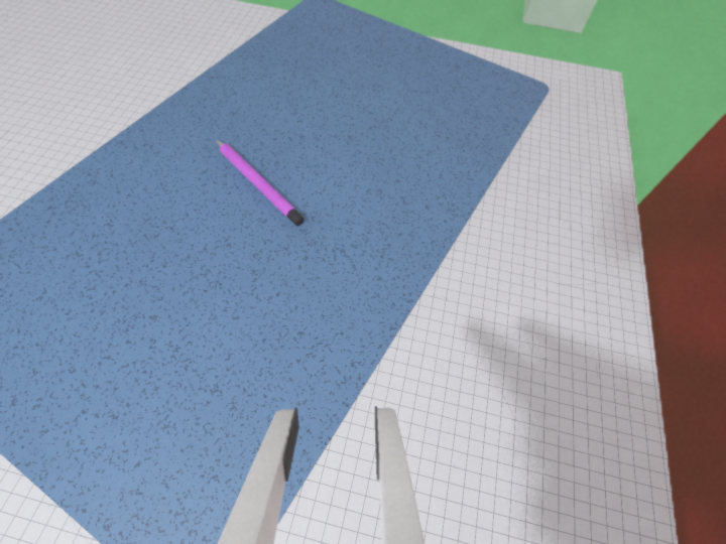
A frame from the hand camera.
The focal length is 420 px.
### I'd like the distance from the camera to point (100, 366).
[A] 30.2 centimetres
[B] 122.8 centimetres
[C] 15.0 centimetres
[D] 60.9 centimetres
A

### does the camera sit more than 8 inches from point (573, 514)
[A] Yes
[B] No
A

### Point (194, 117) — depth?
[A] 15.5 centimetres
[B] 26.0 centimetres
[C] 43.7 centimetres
C

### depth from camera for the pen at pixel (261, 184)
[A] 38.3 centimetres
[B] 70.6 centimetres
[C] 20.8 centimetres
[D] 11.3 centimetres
A

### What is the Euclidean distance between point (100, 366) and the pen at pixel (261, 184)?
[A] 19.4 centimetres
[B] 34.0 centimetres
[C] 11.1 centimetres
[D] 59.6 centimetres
A

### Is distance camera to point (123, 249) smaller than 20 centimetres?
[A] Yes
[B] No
B

